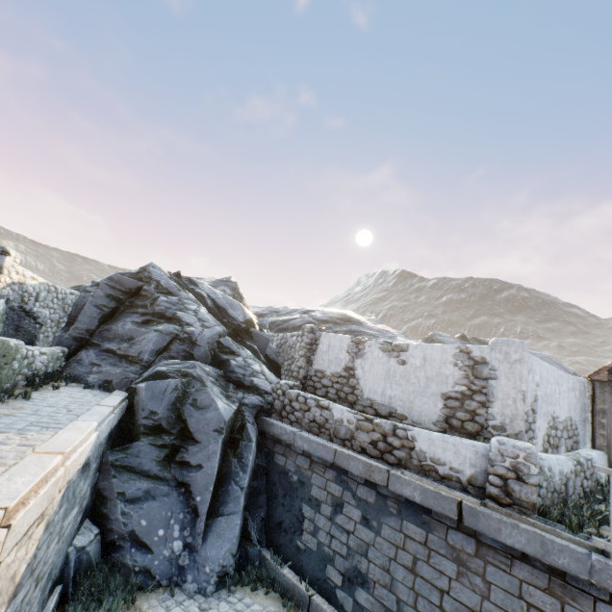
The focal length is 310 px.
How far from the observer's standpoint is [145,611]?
5909 millimetres

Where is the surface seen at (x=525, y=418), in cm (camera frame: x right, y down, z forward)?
(473, 243, 662)

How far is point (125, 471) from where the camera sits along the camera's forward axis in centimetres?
726

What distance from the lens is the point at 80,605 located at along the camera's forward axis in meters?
5.54

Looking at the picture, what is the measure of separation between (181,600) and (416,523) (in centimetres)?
505

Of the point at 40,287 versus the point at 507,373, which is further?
the point at 40,287

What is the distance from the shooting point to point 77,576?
621cm

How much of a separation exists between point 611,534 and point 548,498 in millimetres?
1613

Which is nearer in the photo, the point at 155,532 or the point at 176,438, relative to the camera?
the point at 155,532

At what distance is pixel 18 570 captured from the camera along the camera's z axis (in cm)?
346

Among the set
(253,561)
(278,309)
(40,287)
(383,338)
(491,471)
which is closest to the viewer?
(491,471)

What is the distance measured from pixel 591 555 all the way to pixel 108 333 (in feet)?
42.5

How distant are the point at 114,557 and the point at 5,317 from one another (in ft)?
21.4

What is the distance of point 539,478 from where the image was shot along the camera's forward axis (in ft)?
18.5

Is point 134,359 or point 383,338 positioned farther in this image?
point 383,338

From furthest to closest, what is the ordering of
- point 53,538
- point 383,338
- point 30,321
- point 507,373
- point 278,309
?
point 278,309
point 383,338
point 30,321
point 507,373
point 53,538

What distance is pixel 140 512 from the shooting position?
695 cm

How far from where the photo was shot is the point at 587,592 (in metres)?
4.40

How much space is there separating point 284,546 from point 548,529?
573 cm

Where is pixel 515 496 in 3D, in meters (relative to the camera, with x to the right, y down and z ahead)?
(3.59, 3.27, 5.27)

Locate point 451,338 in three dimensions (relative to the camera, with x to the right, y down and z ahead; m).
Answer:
(13.67, 3.08, 28.85)

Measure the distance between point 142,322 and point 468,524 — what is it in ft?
34.3

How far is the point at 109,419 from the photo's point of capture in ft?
21.2
